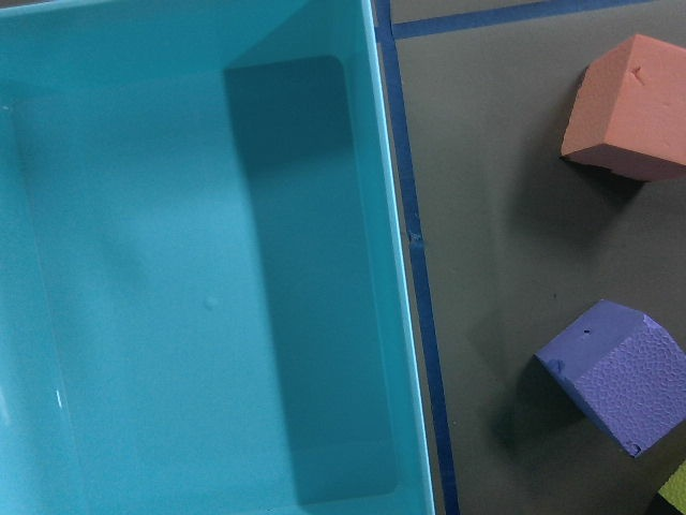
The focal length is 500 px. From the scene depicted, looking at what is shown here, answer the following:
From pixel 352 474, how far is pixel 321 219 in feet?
0.59

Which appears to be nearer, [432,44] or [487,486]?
[432,44]

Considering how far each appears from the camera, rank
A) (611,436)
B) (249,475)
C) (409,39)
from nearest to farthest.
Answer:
(611,436)
(409,39)
(249,475)

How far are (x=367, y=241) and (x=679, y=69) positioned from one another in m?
0.20

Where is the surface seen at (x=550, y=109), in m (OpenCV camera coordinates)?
(0.136, -0.099, 0.327)

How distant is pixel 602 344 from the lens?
29.8 cm

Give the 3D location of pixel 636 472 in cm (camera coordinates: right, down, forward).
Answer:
(20.7, 15.0, 35.1)

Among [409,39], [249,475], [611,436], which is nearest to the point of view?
[611,436]

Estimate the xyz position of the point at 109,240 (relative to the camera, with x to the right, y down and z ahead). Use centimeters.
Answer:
(-15.6, -1.3, 33.3)

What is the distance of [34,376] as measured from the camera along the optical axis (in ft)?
1.07

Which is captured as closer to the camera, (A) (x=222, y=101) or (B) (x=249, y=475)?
(A) (x=222, y=101)

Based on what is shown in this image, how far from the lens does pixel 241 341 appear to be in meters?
0.34

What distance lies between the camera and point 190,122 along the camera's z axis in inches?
12.85

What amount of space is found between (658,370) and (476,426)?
0.12 metres

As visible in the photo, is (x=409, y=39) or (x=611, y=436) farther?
(x=409, y=39)

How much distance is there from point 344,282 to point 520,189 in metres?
0.13

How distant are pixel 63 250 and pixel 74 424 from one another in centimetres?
12.1

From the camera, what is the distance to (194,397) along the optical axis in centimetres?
34.4

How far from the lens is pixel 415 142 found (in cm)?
32.9

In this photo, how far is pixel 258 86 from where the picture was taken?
0.32 meters

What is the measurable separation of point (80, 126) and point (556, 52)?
12.38 inches

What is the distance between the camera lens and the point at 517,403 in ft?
1.14

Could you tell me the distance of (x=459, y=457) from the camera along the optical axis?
350 mm
